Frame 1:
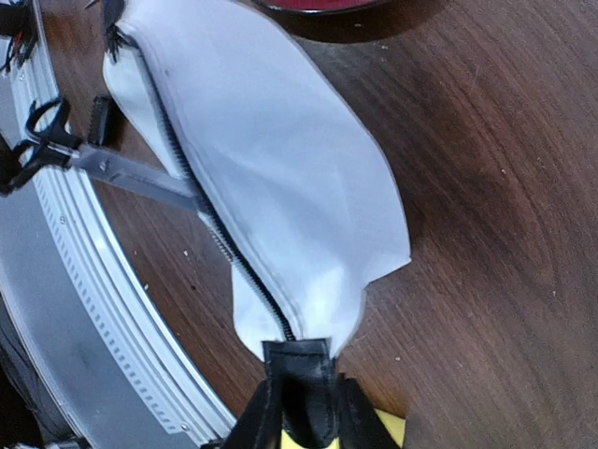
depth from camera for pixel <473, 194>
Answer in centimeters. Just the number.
15.9
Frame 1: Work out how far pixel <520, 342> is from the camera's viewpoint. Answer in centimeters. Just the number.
15.8
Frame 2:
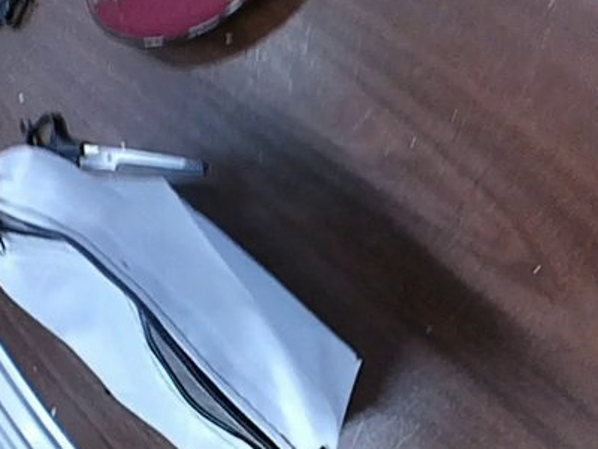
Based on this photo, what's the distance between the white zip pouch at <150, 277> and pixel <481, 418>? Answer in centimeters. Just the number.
16.0
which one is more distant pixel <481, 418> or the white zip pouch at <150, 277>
pixel <481, 418>
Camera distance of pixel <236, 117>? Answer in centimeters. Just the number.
26.7
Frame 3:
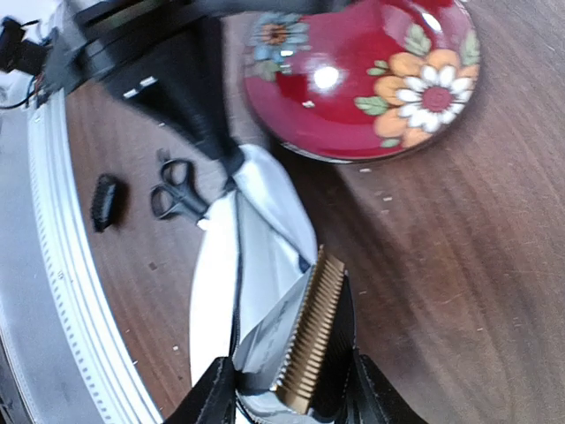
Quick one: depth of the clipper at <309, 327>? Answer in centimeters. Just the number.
8.1
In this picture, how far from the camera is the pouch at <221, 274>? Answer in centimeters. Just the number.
14.3
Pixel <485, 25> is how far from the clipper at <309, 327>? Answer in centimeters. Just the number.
21.7
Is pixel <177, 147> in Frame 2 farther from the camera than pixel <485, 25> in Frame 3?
yes
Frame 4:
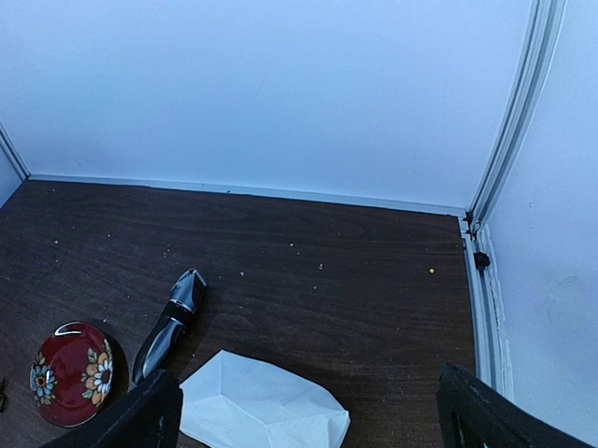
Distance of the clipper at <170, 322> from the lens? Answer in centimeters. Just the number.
35.2
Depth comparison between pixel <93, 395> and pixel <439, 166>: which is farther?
pixel <439, 166>
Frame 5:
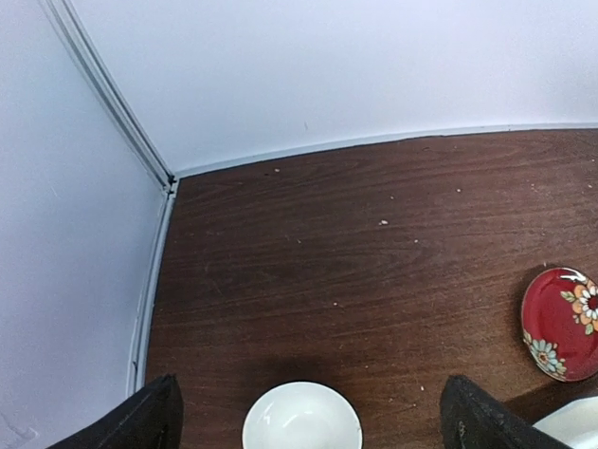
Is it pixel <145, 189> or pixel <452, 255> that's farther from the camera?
pixel <145, 189>
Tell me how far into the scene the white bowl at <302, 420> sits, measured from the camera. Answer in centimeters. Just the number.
30.5
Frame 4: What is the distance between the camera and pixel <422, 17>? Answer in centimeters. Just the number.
32.3
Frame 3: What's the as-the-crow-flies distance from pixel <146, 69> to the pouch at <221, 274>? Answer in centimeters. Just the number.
10.2
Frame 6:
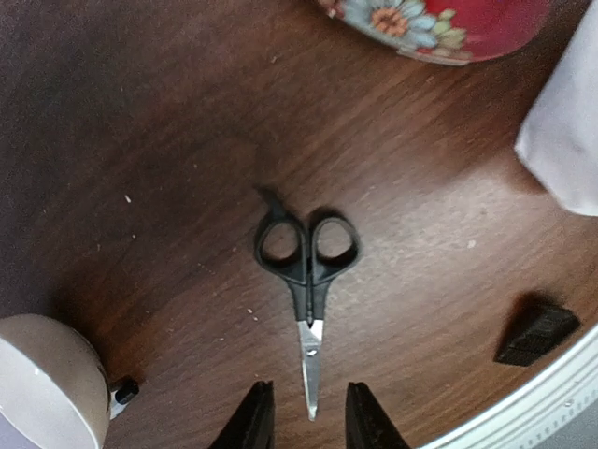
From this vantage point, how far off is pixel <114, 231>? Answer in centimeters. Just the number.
16.0
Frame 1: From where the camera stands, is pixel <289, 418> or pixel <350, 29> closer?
pixel <289, 418>
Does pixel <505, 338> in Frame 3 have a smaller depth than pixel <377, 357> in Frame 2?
yes
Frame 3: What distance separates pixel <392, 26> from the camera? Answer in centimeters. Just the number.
16.6
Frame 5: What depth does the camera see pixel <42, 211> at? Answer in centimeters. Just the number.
31.9
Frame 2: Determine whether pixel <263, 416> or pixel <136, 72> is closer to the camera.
pixel <263, 416>
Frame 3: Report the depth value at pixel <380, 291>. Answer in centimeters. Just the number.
16.8
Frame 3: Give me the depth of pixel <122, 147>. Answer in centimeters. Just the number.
26.5
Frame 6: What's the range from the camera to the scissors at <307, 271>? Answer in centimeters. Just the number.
16.3
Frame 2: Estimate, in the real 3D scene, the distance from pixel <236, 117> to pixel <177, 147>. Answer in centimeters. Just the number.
4.0
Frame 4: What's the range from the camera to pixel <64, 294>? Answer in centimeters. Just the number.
41.8
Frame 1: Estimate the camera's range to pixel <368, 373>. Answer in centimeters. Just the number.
19.9
